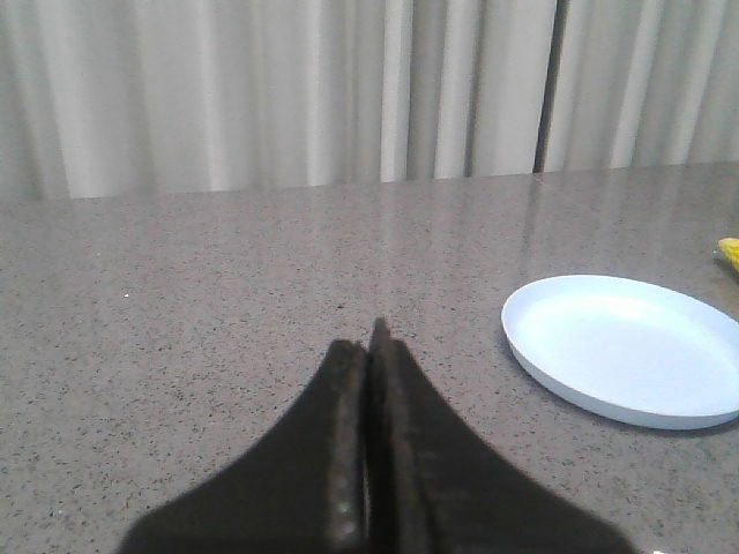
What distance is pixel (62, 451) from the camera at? The camera is 336 millimeters from pixel (62, 451).
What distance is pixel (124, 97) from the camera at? The camera is 712 millimeters from pixel (124, 97).
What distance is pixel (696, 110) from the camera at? The camera is 902 millimeters from pixel (696, 110).
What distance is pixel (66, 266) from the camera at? The camera is 559 millimeters from pixel (66, 266).
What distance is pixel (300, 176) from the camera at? The camera is 807 millimeters from pixel (300, 176).
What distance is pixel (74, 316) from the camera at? The camera is 474 millimeters from pixel (74, 316).
